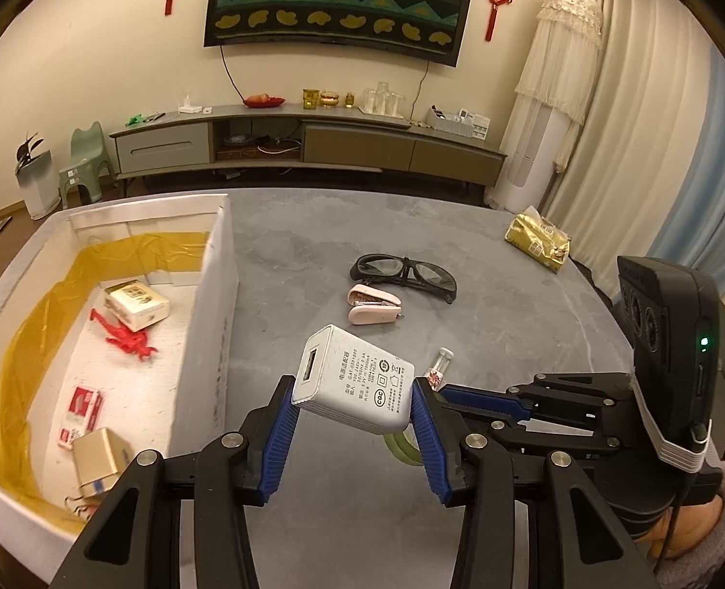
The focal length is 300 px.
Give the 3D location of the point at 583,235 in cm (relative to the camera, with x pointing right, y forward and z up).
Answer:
(138.9, 146.4, 38.3)

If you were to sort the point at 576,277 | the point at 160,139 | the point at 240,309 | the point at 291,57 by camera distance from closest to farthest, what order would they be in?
the point at 240,309 < the point at 576,277 < the point at 160,139 < the point at 291,57

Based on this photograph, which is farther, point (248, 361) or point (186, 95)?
point (186, 95)

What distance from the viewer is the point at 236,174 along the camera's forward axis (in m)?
1.565

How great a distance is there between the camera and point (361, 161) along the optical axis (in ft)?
4.773

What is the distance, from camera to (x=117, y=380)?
0.719ft

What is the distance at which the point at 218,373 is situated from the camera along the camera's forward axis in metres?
0.211

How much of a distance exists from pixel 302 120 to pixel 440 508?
1560 mm

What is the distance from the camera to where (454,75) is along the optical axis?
1.423m

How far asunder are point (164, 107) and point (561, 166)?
2.467 metres

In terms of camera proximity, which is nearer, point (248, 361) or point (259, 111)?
point (248, 361)

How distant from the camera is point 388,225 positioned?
0.502 meters

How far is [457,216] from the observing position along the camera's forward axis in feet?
1.912

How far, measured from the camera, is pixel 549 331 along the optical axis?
38.0 centimetres

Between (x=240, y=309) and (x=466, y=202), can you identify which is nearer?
(x=240, y=309)

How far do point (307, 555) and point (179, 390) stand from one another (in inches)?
6.36

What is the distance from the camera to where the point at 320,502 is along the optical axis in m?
0.192

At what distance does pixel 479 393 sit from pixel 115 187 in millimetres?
2245

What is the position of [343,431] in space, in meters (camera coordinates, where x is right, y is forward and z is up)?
(-0.016, 0.241, -0.120)

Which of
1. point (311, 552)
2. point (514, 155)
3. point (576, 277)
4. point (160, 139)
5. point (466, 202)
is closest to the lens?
point (311, 552)

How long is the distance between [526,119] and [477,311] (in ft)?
5.396

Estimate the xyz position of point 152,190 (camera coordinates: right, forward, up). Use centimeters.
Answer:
(-127.7, 140.5, 65.3)

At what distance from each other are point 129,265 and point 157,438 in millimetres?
218
